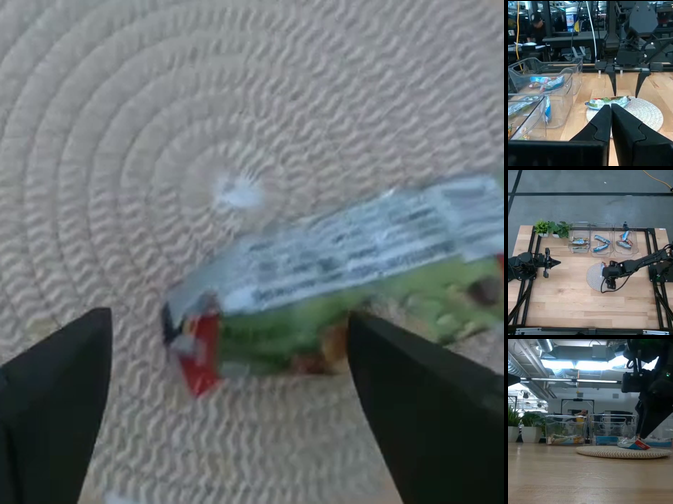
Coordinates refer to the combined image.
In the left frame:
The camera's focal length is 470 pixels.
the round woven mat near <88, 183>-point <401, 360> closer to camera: point <401, 360>
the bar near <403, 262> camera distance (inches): 5.1
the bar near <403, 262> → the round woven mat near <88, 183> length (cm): 9.5
